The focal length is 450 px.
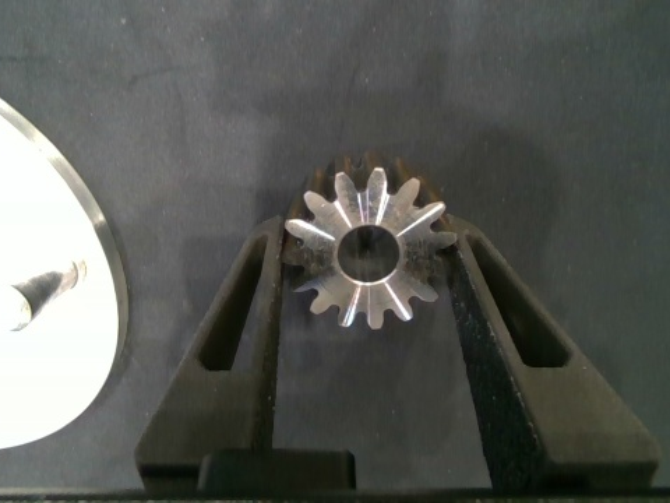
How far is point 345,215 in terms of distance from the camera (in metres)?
0.108

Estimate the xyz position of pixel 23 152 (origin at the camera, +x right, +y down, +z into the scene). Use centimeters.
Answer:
(-8.3, -2.6, 11.7)

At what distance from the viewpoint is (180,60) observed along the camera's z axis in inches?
4.50

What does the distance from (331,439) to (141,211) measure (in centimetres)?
10.2

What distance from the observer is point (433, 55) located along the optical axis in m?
0.113

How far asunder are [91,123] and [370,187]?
0.078 meters

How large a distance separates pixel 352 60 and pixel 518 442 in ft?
0.302

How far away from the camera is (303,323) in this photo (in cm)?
14.4

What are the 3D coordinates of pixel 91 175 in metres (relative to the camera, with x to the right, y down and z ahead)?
(-0.069, -0.022, 0.126)

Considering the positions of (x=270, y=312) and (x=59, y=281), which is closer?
(x=270, y=312)

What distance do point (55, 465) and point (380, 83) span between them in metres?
0.182

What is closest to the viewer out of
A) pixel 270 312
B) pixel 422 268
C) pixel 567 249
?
pixel 270 312

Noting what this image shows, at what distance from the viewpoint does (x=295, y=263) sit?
0.374 ft

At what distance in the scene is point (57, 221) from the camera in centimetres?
12.4

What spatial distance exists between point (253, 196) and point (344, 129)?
0.031 m

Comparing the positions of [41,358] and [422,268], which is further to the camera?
[41,358]

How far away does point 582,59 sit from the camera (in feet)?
0.373

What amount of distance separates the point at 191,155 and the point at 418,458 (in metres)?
0.130

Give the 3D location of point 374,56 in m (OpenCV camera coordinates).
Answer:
(0.010, -0.049, 0.114)

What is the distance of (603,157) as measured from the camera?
12.3cm

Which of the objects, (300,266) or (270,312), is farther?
(300,266)

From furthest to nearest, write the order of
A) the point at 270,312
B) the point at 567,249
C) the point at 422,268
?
the point at 567,249 > the point at 422,268 > the point at 270,312

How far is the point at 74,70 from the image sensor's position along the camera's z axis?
0.378ft
